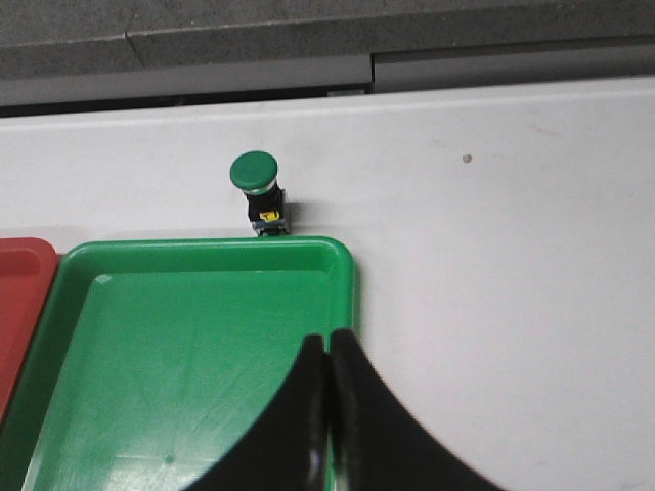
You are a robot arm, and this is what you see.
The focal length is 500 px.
the green button at pixel (253,171) broader than 0.02 m Yes.
Give the 3D distance separating the red tray at pixel (28,260) and the green button at pixel (253,171). In m, please. 0.220 m.
Say the depth of the green button at pixel (253,171). In m, please. 0.390 m.
